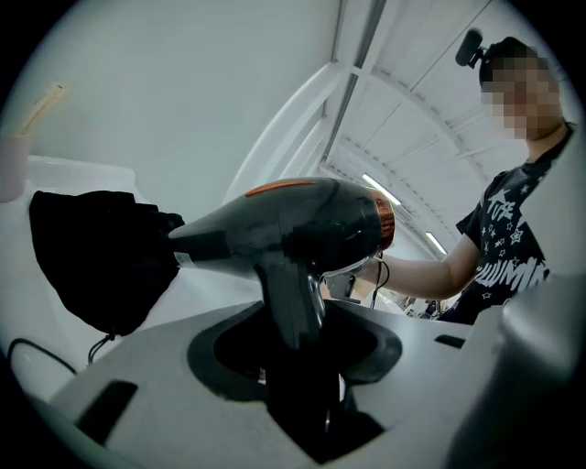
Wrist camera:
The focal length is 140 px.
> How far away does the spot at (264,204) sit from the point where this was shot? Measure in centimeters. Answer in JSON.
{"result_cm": 9.2}
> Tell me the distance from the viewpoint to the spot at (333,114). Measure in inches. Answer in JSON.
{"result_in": 66.6}
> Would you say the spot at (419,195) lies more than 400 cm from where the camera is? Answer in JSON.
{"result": false}
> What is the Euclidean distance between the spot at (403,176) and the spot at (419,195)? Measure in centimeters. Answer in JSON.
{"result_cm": 65.7}
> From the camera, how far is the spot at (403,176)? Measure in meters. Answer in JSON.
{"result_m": 2.278}
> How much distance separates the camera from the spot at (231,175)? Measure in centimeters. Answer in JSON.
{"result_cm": 99.2}
